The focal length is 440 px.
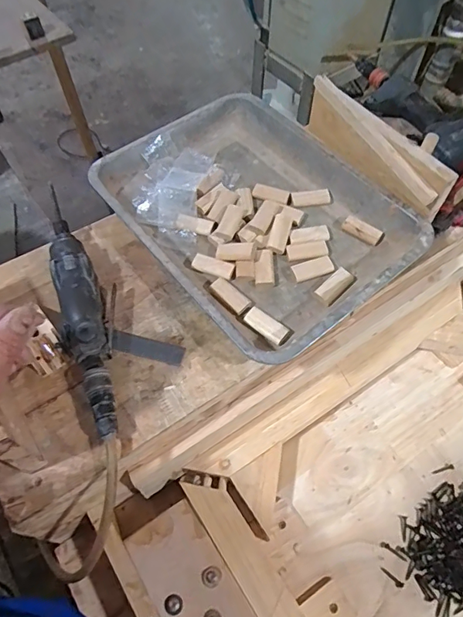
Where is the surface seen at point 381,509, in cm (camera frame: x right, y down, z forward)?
(19.0, 25.6, 56.5)

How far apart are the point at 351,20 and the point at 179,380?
0.85m

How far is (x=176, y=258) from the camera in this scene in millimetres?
575

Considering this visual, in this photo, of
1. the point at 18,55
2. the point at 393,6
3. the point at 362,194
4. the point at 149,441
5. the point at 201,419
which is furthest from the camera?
the point at 18,55

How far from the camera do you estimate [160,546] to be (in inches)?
19.79

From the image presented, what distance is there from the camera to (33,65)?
2.21m

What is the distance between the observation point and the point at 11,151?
129.7cm

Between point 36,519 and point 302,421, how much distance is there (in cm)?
32.7

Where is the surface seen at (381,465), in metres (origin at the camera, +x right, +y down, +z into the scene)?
(0.200, 0.210, 0.594)

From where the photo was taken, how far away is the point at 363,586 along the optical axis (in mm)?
519

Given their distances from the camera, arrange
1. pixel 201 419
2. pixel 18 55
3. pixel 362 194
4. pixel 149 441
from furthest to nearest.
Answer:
pixel 18 55, pixel 362 194, pixel 201 419, pixel 149 441

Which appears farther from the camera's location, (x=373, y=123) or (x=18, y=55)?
(x=18, y=55)

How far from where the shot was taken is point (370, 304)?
58.5 cm

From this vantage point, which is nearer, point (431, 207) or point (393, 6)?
point (431, 207)

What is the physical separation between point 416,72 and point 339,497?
0.95 m

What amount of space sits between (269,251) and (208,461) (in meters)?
0.28

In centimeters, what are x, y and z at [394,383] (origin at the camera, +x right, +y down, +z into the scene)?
(24.1, 11.1, 65.5)

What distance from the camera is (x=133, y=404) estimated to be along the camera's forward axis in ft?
1.56

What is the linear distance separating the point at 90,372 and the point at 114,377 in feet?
0.11

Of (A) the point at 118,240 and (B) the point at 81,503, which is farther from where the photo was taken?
(A) the point at 118,240

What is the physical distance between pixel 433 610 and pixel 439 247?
1.439 ft

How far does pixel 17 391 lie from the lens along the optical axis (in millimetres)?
480

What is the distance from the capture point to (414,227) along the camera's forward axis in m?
0.55
